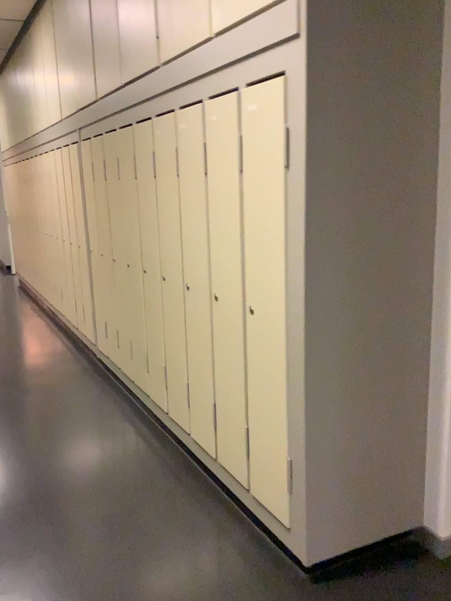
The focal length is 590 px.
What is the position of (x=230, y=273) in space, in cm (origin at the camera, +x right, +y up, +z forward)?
(2, 11, 235)

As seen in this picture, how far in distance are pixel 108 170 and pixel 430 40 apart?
240 centimetres

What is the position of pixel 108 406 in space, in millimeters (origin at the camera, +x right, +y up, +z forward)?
(-781, -708, 3909)

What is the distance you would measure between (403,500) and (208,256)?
1257mm

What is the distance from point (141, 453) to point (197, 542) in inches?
35.7

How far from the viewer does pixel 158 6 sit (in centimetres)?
272

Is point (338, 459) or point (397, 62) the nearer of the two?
point (397, 62)

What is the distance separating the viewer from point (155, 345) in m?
3.33

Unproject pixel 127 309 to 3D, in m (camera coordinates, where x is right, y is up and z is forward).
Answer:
(-0.62, -0.06, 3.75)

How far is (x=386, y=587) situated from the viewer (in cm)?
209

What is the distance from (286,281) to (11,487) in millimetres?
1794

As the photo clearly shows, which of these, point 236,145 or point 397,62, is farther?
point 236,145

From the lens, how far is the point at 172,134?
2.78 meters

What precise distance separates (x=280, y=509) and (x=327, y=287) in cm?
90

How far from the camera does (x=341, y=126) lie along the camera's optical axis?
1857mm

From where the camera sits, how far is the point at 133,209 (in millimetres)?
3408

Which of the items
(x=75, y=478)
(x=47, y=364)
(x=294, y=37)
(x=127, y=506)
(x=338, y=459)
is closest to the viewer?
(x=294, y=37)

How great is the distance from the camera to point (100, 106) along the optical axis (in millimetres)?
3683

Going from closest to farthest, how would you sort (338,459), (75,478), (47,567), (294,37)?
(294,37) < (338,459) < (47,567) < (75,478)

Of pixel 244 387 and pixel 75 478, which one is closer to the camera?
pixel 244 387

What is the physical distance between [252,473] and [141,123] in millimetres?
1922

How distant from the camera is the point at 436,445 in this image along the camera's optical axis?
219cm

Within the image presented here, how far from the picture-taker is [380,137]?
1946mm
